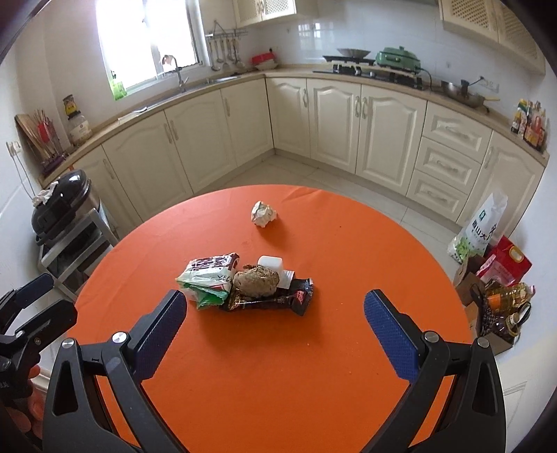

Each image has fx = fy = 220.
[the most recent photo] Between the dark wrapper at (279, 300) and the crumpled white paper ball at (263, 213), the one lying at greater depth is the crumpled white paper ball.
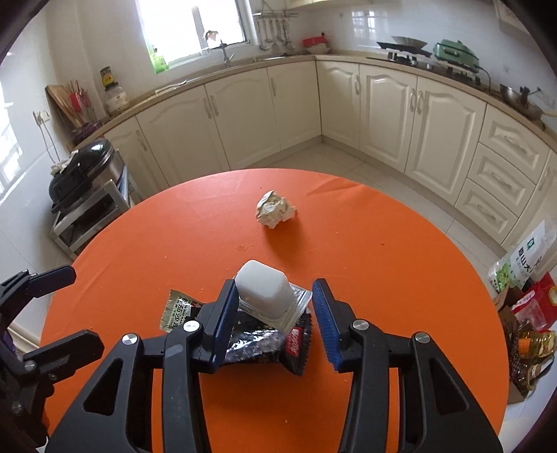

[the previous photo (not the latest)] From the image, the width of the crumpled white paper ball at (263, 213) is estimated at 33 millimeters.
